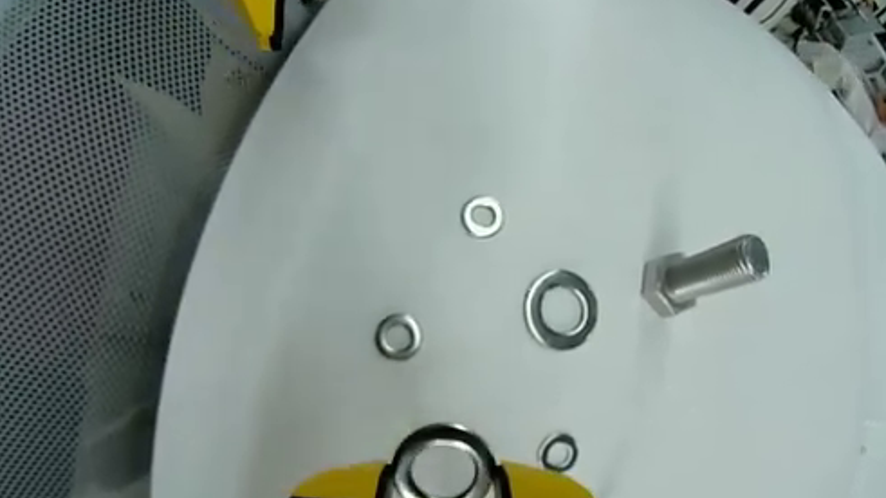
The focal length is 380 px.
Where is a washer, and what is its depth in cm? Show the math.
Pixel: (553, 280)
Edge pixels: (561, 269), (561, 349)
Size in the image = 349 - 269 = 80 px
Physical size ≈ 3.7 cm
Depth = focal length * physical size / size in the image = 380 * 3.7 / 80 = 17.6 cm
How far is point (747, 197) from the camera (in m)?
0.190
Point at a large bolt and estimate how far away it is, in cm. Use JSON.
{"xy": [677, 280], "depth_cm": 15.1}
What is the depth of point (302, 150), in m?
0.175
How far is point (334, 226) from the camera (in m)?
0.169
